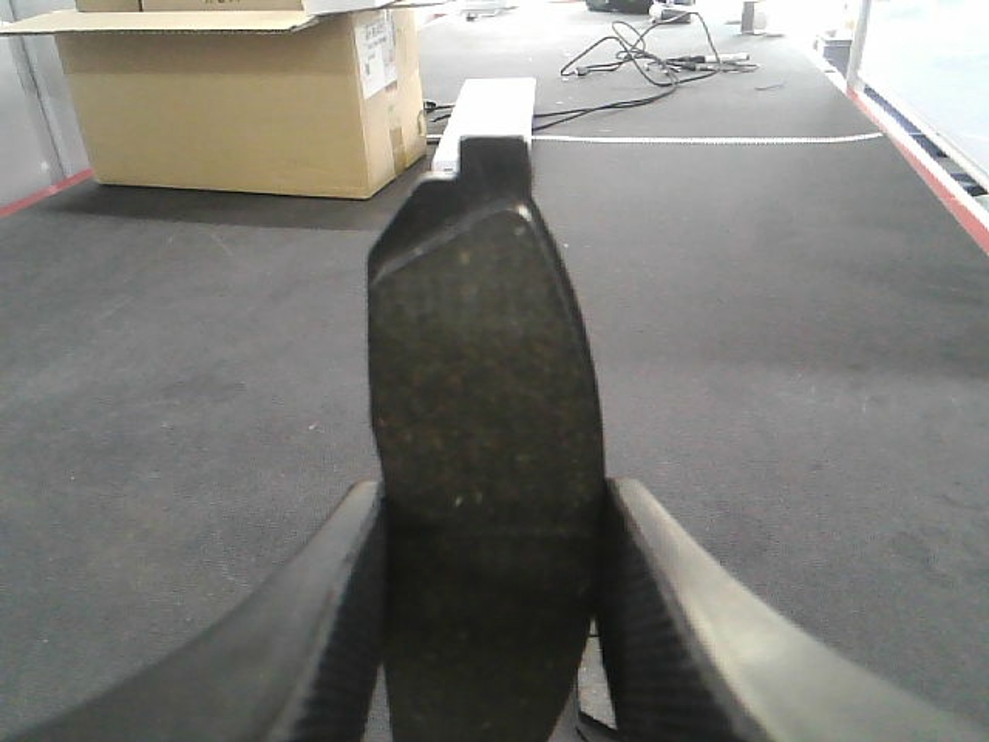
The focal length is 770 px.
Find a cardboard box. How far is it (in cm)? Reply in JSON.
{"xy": [272, 101], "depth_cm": 104.9}
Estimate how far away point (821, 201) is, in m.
1.008
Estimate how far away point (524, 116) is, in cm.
126.6
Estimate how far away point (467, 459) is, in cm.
11.4
